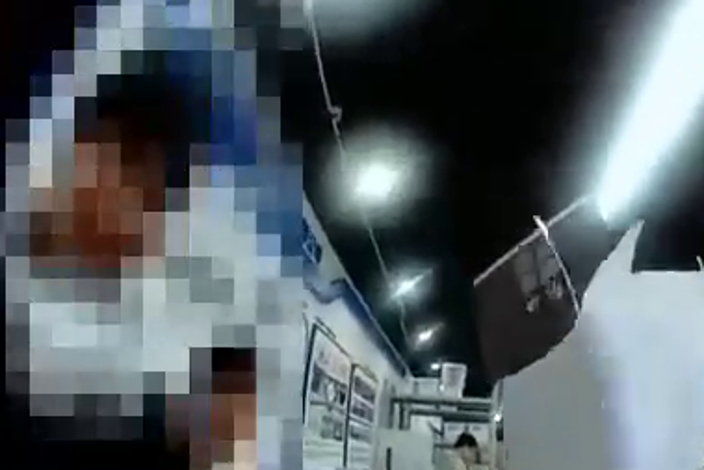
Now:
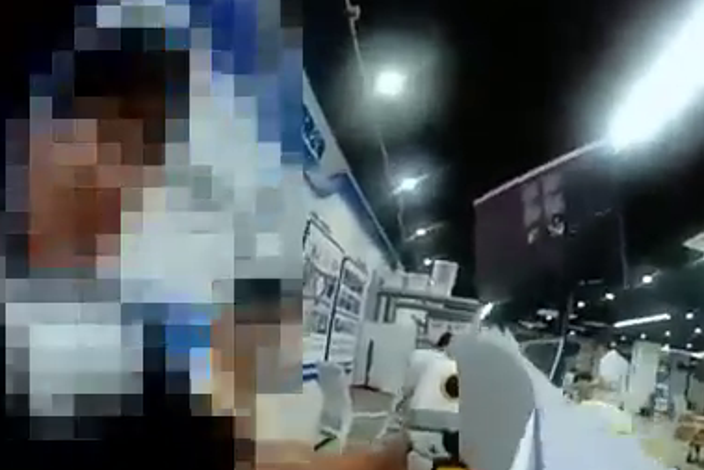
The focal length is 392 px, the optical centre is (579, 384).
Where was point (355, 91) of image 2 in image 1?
[346, 192]
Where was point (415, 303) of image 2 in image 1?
[428, 409]
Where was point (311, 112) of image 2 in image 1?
[305, 216]
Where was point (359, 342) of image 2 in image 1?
[376, 450]
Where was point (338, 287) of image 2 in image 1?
[350, 394]
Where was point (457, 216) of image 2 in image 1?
[458, 315]
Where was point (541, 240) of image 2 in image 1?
[541, 307]
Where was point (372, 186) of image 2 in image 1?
[372, 292]
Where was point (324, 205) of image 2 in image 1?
[327, 311]
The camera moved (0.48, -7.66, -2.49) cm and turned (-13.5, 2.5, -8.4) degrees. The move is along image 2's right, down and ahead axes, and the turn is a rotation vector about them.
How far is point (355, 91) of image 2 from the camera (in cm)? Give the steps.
Match in image 1: (346, 192)
Lens distortion: too large to triangulate
Depth ≈ 184.8 cm
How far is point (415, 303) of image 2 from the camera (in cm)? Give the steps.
Match in image 1: (428, 409)
Lens distortion: too large to triangulate
Depth ≈ 471.6 cm
